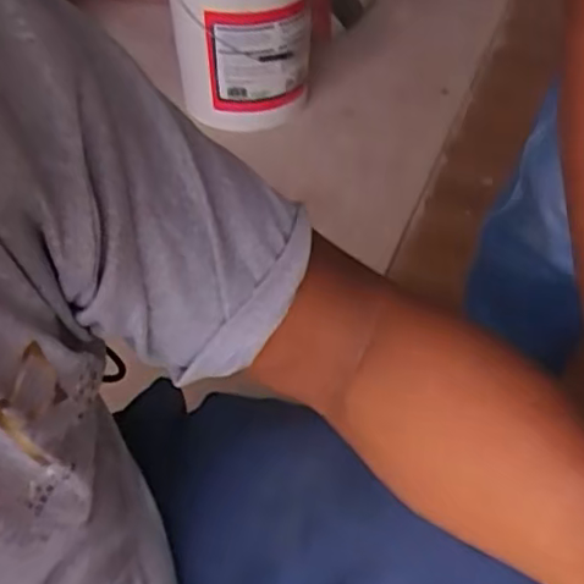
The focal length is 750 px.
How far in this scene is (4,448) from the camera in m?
0.282

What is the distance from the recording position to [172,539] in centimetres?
46.7

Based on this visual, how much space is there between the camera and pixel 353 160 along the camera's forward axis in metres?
1.496

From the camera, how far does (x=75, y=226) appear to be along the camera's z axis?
0.269m

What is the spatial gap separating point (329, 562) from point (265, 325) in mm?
165

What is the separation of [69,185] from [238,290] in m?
0.089

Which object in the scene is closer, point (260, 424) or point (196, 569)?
point (196, 569)

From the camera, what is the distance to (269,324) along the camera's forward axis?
32.5cm

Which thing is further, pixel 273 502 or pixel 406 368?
pixel 273 502

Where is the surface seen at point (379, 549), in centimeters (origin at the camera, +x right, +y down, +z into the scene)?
(4.7, 13.8, 40.7)

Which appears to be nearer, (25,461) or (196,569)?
(25,461)

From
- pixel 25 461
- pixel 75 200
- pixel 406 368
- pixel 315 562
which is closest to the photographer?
pixel 75 200

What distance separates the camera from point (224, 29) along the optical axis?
4.214ft

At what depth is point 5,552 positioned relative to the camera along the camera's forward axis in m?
0.293

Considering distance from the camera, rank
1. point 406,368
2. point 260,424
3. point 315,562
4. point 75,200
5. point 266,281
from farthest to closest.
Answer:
point 260,424 > point 315,562 > point 406,368 > point 266,281 > point 75,200

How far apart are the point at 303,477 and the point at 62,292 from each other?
0.667ft

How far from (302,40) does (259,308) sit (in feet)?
3.741

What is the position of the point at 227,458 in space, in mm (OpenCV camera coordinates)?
(-41, 106, 485)

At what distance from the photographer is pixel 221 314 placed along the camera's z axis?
1.062ft

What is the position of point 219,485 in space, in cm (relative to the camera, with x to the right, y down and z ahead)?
(-4.4, 11.8, 46.7)

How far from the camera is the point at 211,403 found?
55.3 cm

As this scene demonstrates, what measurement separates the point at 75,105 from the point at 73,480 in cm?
16.3

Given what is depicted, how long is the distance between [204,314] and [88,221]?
0.074m
